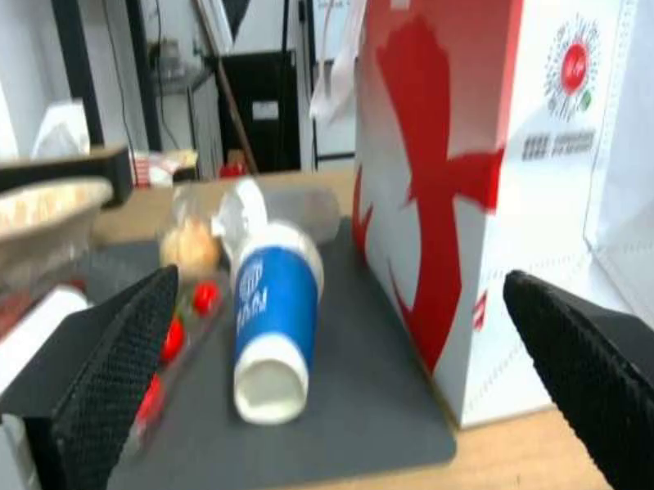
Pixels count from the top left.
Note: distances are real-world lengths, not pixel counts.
d(the spot at (308, 307), the spot at (534, 199)):
18 cm
deeper of the spot at (12, 68) and the spot at (620, 243):
The spot at (12, 68)
the spot at (308, 307)-the spot at (442, 128) closer to camera:
The spot at (442, 128)
the spot at (534, 199)/the spot at (258, 137) farther from lens:
The spot at (258, 137)
the spot at (258, 137) to the spot at (620, 243) dist:
263 cm
the spot at (187, 483) → the spot at (12, 68) length:
83 cm
measured depth of the spot at (187, 483):
28 cm
